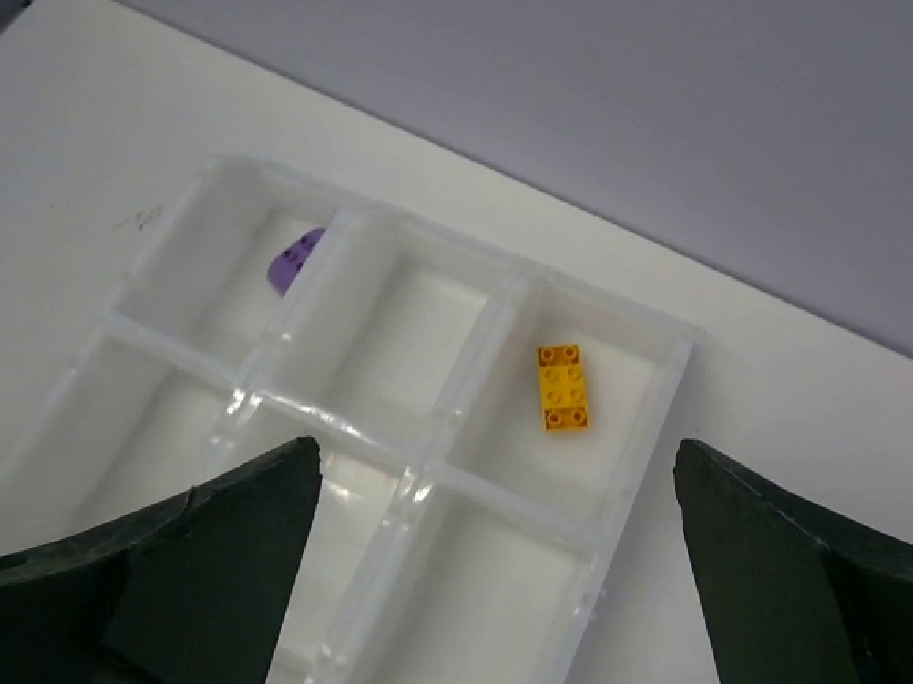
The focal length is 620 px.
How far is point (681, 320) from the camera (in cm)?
47.8
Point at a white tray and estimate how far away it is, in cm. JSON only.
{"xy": [467, 528], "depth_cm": 43.3}
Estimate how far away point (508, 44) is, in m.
0.393
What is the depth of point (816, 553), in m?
0.080
